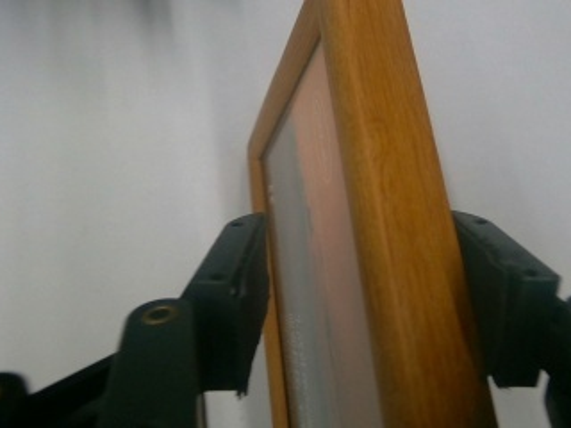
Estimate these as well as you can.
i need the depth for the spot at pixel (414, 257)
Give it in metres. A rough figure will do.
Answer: roughly 0.07 meters
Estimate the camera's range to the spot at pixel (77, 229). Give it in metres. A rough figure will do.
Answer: roughly 0.21 meters
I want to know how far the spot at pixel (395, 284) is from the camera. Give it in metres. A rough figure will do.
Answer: roughly 0.07 meters
